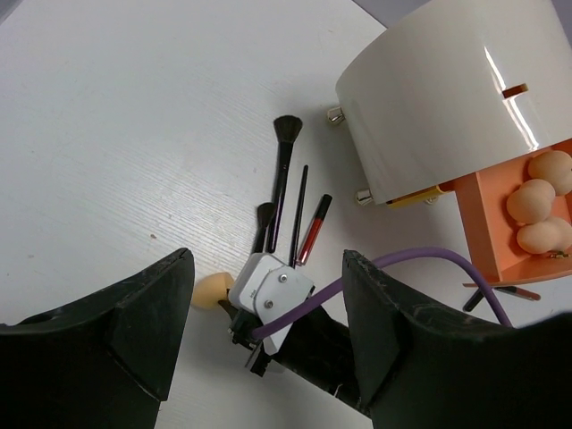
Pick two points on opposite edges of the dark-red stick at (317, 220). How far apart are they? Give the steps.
True span ≈ 10.6 cm
Edges: (300, 265), (328, 194)
Span in the image = √((328 − 300)² + (265 − 194)²) = 76 px
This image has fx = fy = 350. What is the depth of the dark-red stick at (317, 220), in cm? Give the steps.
Depth = focal length × true span / span in the image = 350 × 10.6 / 76 = 48.8 cm
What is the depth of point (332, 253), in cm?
48.7
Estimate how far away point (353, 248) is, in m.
0.502
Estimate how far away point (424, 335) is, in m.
0.063
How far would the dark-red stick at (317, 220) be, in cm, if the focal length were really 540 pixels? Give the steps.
Depth = focal length × true span / span in the image = 540 × 10.6 / 76 = 75.3 cm
